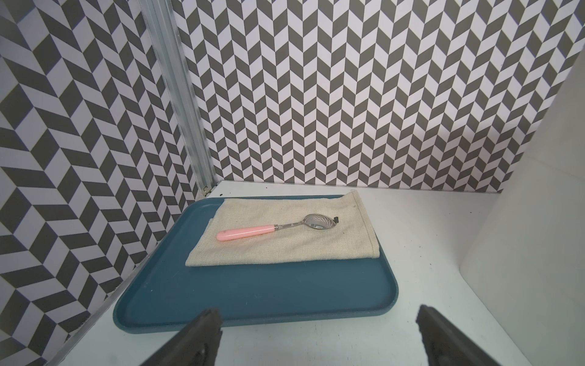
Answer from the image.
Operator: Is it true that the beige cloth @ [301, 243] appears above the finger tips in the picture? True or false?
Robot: true
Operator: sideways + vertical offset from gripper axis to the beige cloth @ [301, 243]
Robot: left: 10 mm and down: 104 mm
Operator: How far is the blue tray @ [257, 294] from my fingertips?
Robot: 173 mm
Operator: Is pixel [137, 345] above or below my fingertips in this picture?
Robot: below
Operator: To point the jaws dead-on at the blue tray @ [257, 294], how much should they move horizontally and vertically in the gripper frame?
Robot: left: 62 mm and down: 122 mm
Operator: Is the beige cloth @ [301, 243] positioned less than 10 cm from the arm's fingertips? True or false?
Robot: false
